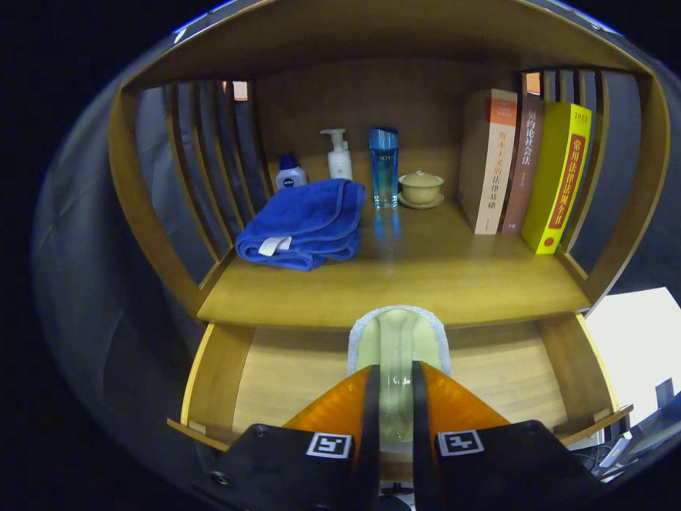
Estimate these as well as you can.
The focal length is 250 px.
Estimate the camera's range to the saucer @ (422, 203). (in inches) 17.8 inches
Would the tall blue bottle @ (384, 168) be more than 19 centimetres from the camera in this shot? yes
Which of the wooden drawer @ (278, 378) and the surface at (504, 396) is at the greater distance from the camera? the wooden drawer @ (278, 378)
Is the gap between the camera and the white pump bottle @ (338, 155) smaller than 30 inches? yes
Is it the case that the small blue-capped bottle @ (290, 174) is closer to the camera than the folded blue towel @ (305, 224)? no
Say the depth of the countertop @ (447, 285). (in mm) 290 millimetres
